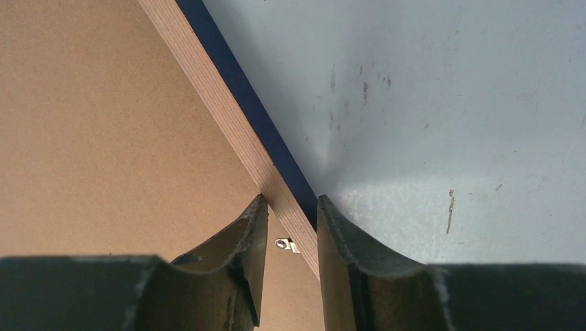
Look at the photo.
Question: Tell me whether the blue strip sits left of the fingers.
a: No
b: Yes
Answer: b

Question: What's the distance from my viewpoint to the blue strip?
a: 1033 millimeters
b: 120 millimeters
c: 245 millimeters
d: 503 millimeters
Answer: b

